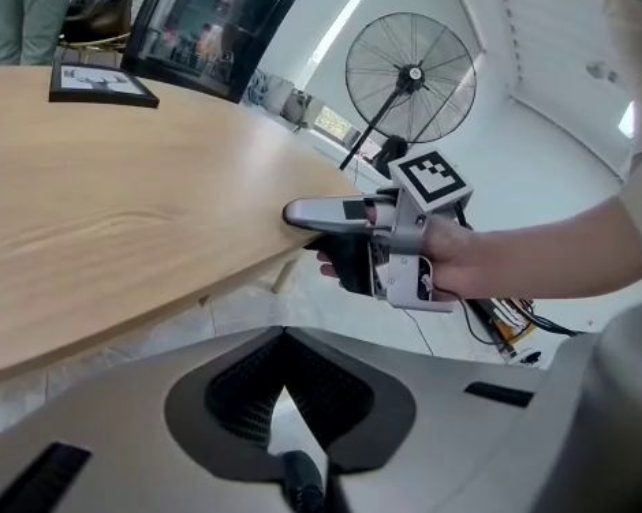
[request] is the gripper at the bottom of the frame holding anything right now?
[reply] No, nothing appears to be held in the gripper at the bottom of the frame.
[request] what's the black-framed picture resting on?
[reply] The black-framed picture is resting on the wooden table.
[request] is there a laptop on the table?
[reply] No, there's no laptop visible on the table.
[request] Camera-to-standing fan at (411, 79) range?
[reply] 883 millimetres
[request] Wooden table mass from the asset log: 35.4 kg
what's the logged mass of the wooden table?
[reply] 35.4 kg
